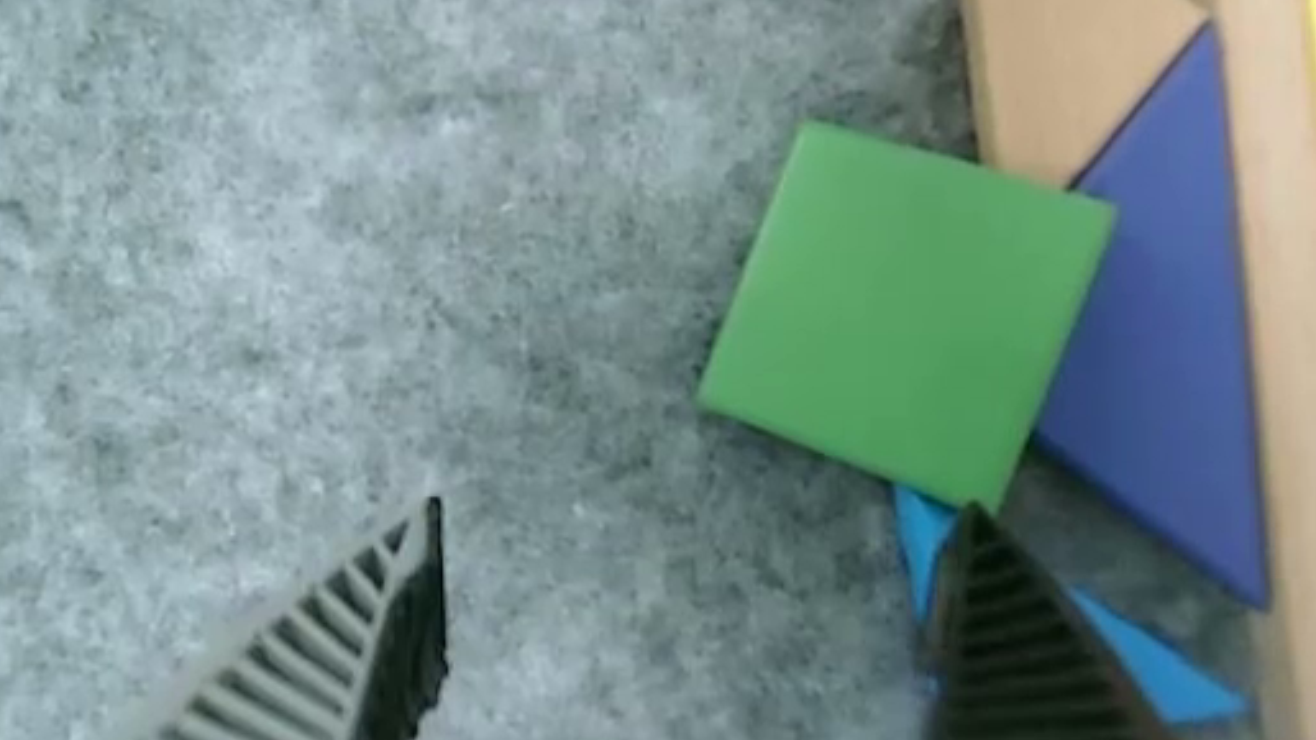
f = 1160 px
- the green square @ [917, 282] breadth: 3 centimeters
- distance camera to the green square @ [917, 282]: 12 centimeters
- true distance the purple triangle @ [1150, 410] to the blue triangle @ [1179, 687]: 3 centimeters
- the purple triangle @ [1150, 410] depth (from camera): 13 centimeters
